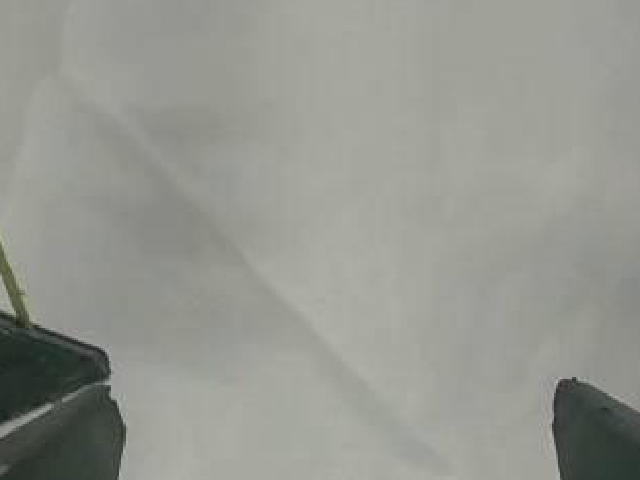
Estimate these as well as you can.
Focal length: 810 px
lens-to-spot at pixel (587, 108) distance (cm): 38.2
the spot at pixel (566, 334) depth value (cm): 37.7
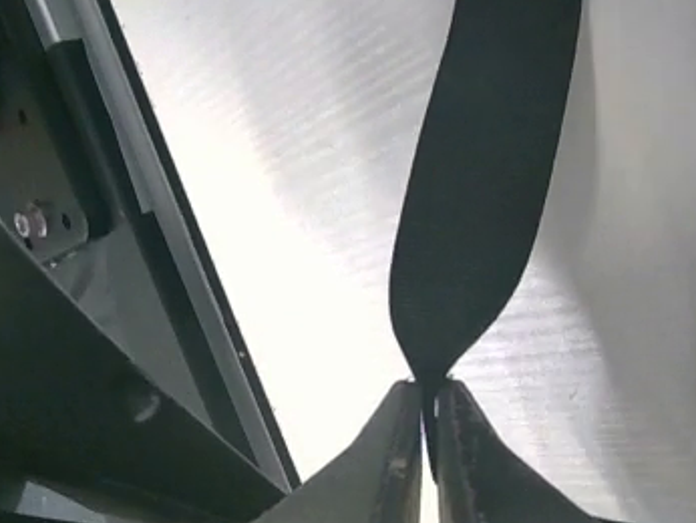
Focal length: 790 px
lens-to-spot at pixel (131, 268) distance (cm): 29.6
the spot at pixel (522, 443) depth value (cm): 18.9
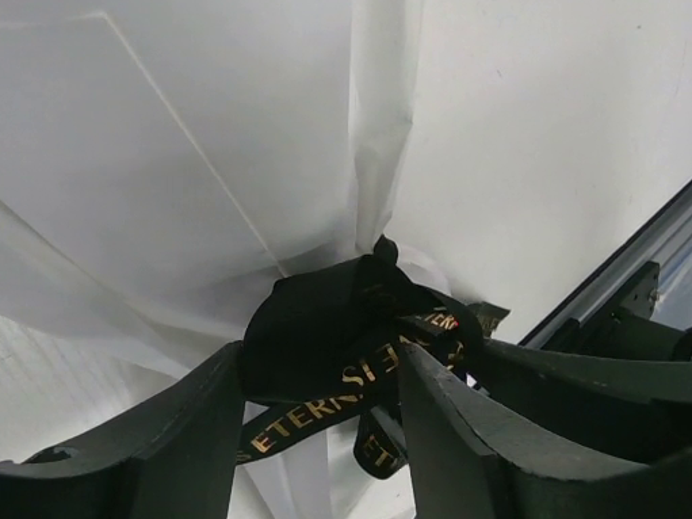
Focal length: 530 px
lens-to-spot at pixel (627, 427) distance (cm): 15.9
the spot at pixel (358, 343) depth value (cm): 17.3
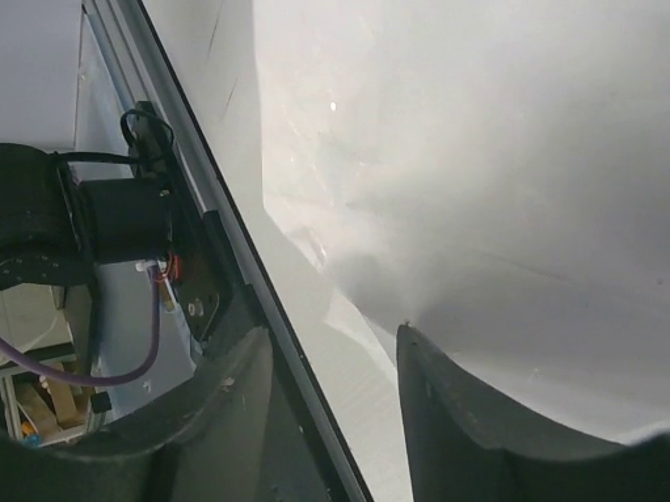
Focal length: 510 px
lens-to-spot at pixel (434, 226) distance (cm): 19.3
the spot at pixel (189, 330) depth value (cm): 41.3
